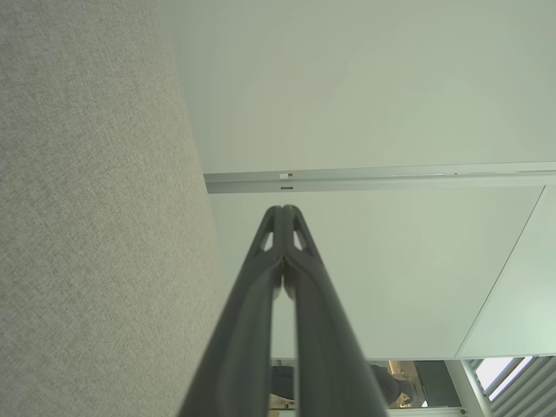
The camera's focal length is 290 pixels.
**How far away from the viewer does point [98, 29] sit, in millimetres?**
204 millimetres.

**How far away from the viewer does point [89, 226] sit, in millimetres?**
195 millimetres.

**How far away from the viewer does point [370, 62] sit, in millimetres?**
595 millimetres.

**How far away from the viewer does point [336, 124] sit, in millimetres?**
678 millimetres.

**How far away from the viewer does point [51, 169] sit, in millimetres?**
165 millimetres.

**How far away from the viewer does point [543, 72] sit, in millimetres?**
592 millimetres.

